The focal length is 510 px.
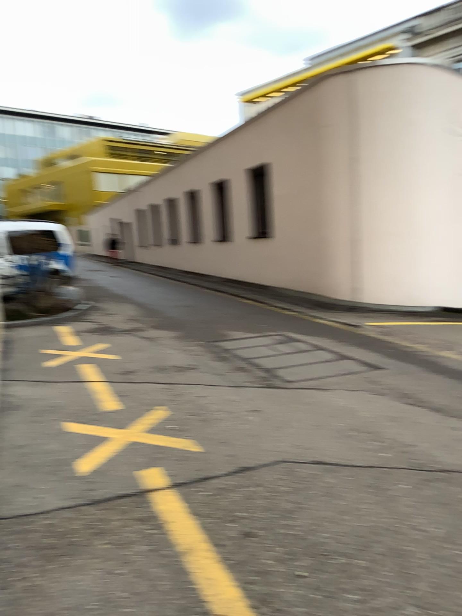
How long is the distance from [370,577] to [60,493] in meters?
1.77

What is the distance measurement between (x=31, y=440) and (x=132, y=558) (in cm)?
170

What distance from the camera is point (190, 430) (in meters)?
3.87

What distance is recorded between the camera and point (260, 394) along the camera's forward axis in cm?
467

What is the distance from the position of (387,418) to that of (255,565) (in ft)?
6.79

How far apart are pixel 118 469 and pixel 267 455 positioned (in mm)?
982

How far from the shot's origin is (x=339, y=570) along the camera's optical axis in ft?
7.36

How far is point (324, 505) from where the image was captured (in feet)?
9.12

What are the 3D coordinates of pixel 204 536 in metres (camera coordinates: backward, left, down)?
(-2.52, 0.13, 1.16)

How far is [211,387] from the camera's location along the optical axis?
16.1 ft

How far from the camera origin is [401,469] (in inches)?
125

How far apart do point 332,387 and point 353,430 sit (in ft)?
3.39

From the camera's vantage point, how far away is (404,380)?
494cm

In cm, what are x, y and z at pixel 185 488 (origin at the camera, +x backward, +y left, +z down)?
(-301, 26, 111)

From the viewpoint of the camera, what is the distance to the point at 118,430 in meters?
3.88

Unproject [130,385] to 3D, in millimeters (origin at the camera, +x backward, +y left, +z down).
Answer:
(-4996, 981, 822)

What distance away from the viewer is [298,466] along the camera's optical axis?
3242 millimetres
